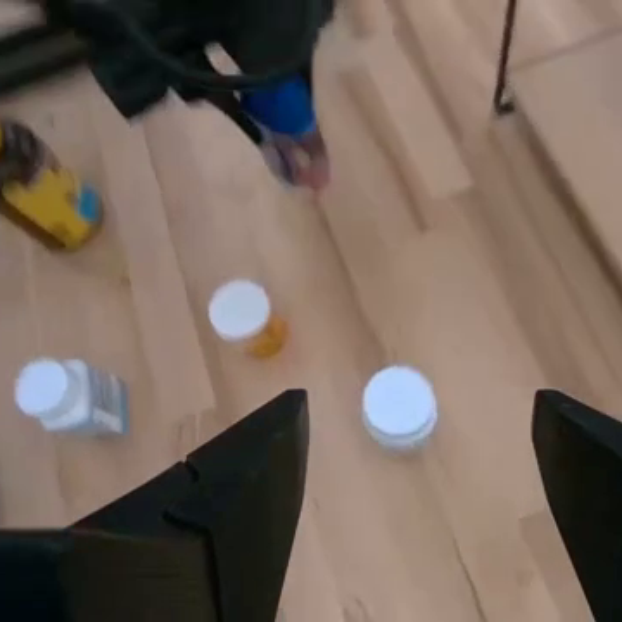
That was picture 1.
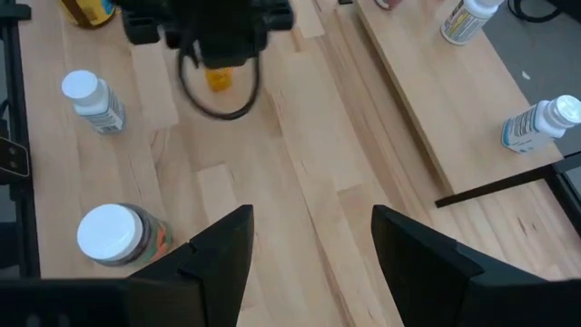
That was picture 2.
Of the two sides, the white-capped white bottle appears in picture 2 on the right.
